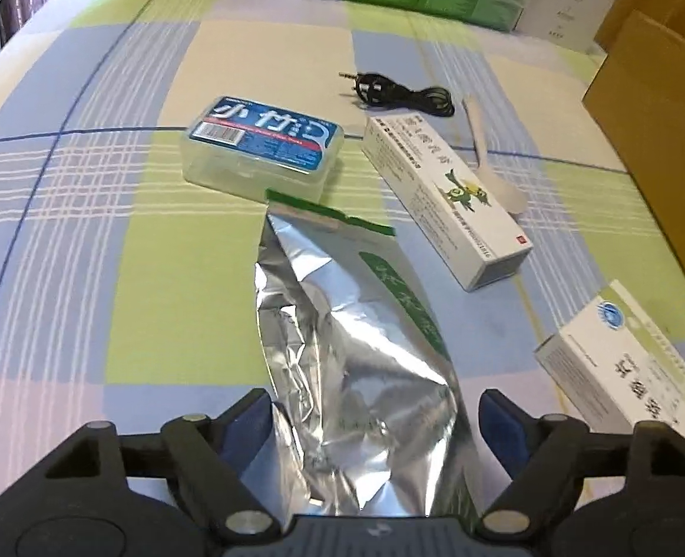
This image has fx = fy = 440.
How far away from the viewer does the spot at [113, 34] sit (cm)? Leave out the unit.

32.2

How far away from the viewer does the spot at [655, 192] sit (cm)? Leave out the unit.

31.2

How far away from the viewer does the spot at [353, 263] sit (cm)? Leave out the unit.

14.8

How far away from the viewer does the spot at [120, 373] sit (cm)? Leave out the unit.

17.2

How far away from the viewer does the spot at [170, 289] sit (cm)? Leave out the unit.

20.0

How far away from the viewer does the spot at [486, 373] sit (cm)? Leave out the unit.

20.4

